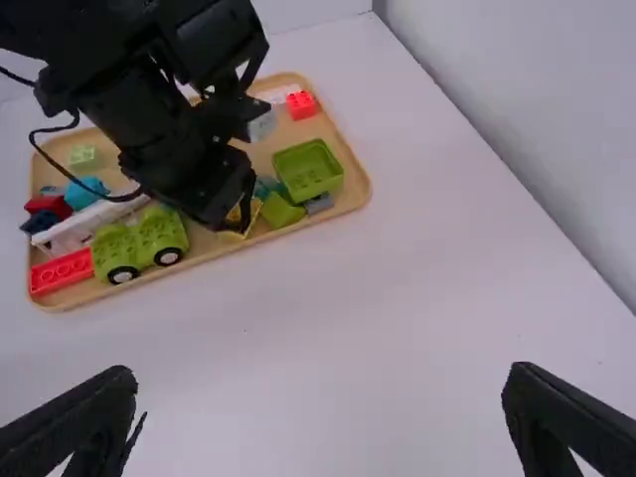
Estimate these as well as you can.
Out of the surface at (261, 329) and the surface at (93, 137), closest to the camera is the surface at (261, 329).
Compared with the surface at (467, 455), the surface at (243, 213) is farther from the lens by 8.1 cm.
The distance from the camera to the wooden tray @ (359, 180) comes out to 46.2 cm.
For the surface at (82, 210) versus the surface at (500, 125), the deeper object is the surface at (500, 125).
The surface at (500, 125) and the wooden tray @ (359, 180) are 20.2 cm apart.
